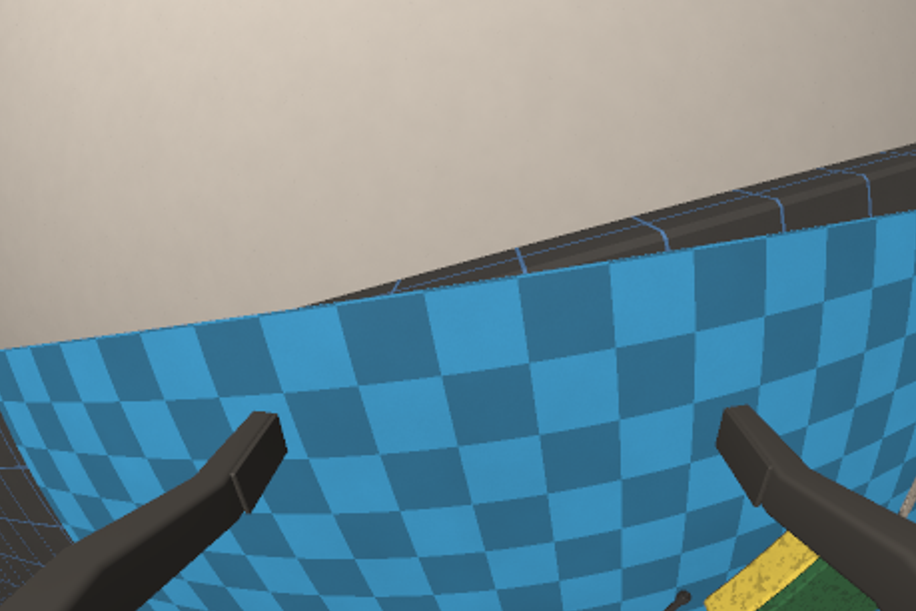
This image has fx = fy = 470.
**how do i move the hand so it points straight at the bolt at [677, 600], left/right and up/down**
7.1 cm right; 10.7 cm down.

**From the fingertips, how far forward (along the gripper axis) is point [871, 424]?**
3.0 cm.

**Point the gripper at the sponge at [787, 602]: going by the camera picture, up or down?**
Down.

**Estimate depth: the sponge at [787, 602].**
12.5 cm.

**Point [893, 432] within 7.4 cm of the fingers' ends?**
Nope.

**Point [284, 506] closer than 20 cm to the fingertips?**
Yep.

